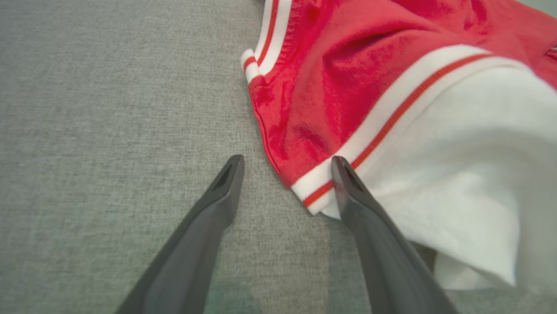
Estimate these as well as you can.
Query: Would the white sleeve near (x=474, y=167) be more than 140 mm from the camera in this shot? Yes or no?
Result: no
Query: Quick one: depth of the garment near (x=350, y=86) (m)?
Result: 0.099 m.
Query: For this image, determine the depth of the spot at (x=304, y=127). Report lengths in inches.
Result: The camera is 4.0 in from the spot at (x=304, y=127).
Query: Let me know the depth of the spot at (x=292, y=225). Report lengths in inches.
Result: It's roughly 3.7 in from the lens.
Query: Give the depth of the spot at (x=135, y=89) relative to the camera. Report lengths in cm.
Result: 11.3 cm or so.
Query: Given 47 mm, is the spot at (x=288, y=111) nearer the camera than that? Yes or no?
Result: no
